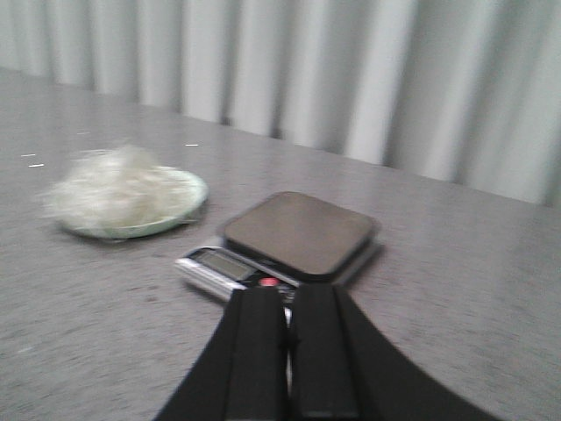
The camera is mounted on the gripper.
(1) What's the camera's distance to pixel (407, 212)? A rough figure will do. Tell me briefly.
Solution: The camera's distance to pixel (407, 212) comes out to 24 inches.
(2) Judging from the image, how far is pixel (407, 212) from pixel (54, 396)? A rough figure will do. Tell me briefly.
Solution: Straight-line distance, pixel (407, 212) to pixel (54, 396): 18 inches.
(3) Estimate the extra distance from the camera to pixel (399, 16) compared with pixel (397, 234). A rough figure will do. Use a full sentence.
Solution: Seen from the camera, pixel (399, 16) lies further off than pixel (397, 234) by about 5 inches.
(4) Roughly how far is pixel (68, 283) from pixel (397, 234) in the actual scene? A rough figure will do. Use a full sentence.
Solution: A string stretched from pixel (68, 283) to pixel (397, 234) would measure 15 inches.
